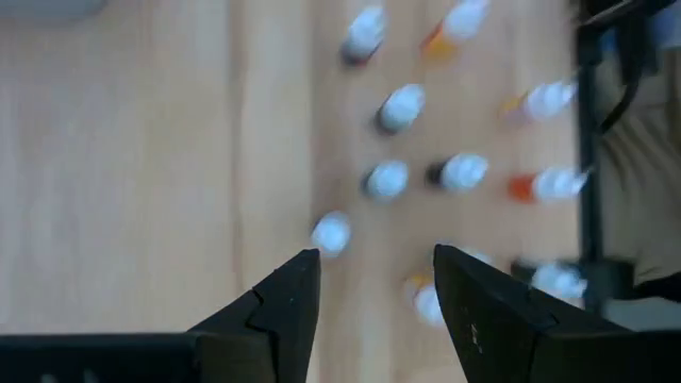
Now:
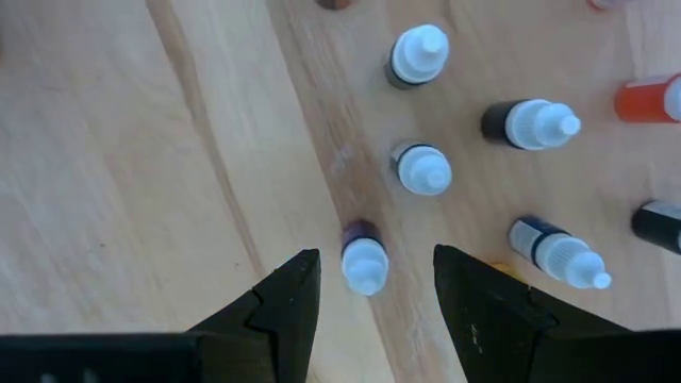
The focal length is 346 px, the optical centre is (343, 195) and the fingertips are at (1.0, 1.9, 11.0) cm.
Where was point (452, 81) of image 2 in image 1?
[414, 139]
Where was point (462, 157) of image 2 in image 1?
[410, 192]
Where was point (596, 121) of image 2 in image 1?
[494, 195]
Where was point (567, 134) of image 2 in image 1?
[475, 177]
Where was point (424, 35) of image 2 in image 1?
[408, 92]
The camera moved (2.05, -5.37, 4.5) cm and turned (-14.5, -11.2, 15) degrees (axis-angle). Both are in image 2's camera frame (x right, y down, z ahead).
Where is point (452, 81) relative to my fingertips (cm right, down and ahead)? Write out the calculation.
Same point in image 1: (414, 139)
Lens distortion: small
Without the rotation = (414, 139) rotated by (14.5, 11.2, -15) degrees = (465, 8)
Disparity in y = 8 - 81 = -73 px
Pixels from centre = 8 - 195 = -187 px
Depth = (focal length * move down - pixels from centre * move ahead) / disparity = (346 * (-5.37) - (-187) * 4.5) / (-73) = (-1858.02 - (-841.5)) / (-73) = -1016.52 / (-73) = 13.9 cm
Right of the camera = (x - centre x) * depth / focal length = (452 - 343) * 13.9 / 346 = 4.4 cm
Down from the camera = (y - centre y) * depth / focal length = (81 - 195) * 13.9 / 346 = -4.6 cm
From the fingertips = (right, down, depth) - fingertips = (4.4, -4.6, 13.9) - (1.0, 1.9, 11.0) = (3.4, -6.5, 2.9) cm
Between the fingers? no
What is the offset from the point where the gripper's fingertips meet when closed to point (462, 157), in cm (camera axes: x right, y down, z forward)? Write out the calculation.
Same point in image 1: (410, 192)
Lens distortion: small
Without the rotation = (410, 192) rotated by (14.5, 11.2, -15) degrees = (472, 71)
Disparity in y = 71 - 157 = -86 px
Pixels from centre = 71 - 195 = -124 px
Depth = (focal length * move down - pixels from centre * move ahead) / disparity = (346 * (-5.37) - (-124) * 4.5) / (-86) = (-1858.02 - (-558)) / (-86) = -1300.02 / (-86) = 15.1 cm
Right of the camera = (x - centre x) * depth / focal length = (462 - 343) * 15.1 / 346 = 5.2 cm
Down from the camera = (y - centre y) * depth / focal length = (157 - 195) * 15.1 / 346 = -1.7 cm
From the fingertips = (right, down, depth) - fingertips = (5.2, -1.7, 15.1) - (1.0, 1.9, 11.0) = (4.2, -3.6, 4.1) cm
Between the fingers? no
